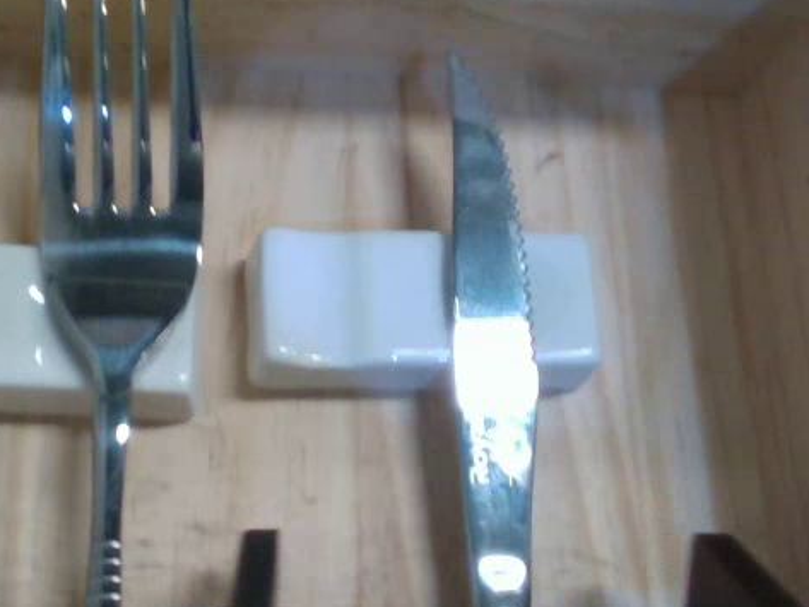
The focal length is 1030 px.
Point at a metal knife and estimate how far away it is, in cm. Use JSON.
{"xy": [493, 342], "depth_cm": 22.1}
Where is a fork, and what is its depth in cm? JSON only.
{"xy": [117, 265], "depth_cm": 20.7}
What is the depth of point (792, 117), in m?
0.239
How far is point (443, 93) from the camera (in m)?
0.258
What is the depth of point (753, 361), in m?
0.242
